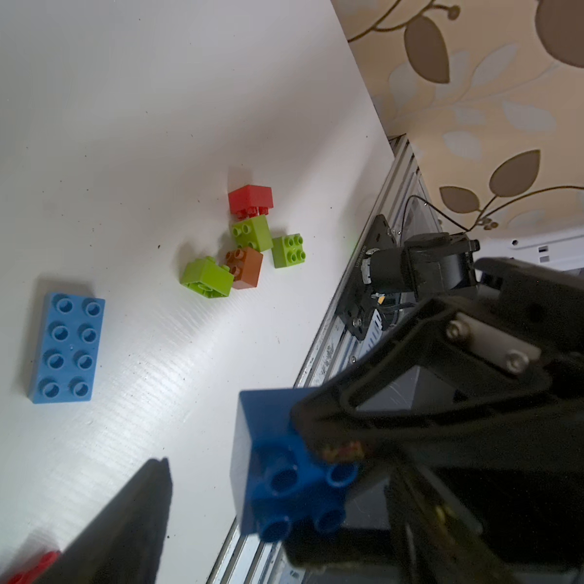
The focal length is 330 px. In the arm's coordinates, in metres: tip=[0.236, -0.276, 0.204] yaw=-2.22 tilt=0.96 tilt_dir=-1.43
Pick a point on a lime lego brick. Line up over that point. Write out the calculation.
Lime lego brick: pixel (207, 278)
Spot straight below the gripper: (279, 475)
Offset right in the picture ≈ 0.073 m, ignoring height (the point only appears left of the landing spot because of the viewpoint)
Offset up in the picture ≈ 0.086 m
Picture right, in the arm's axes = (cos(yaw), sin(yaw)) = (cos(-2.22), sin(-2.22)) = (-0.605, -0.797)
Picture up, in the arm's axes = (-sin(yaw), cos(yaw)) = (0.797, -0.605)
Move = offset right · picture right + offset up · picture up = 0.073 · (-0.605, -0.797) + 0.086 · (0.797, -0.605) = (0.024, -0.110) m
Target = tip + move = (0.236, -0.276) + (0.024, -0.110) = (0.260, -0.386) m
Length of the move = √(0.024² + (-0.110)²) = 0.113 m
Lined up already (within 0.02 m)? 0.113 ≥ 0.02, so no
